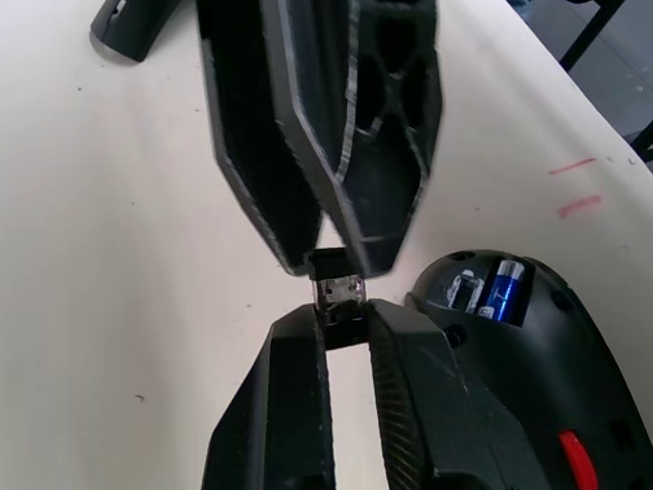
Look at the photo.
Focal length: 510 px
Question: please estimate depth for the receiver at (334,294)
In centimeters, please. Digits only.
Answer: 9.5

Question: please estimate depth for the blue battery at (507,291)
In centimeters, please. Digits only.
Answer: 19.2

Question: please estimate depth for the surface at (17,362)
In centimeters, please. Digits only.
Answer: 22.0

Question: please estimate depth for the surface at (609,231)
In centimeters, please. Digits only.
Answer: 22.2

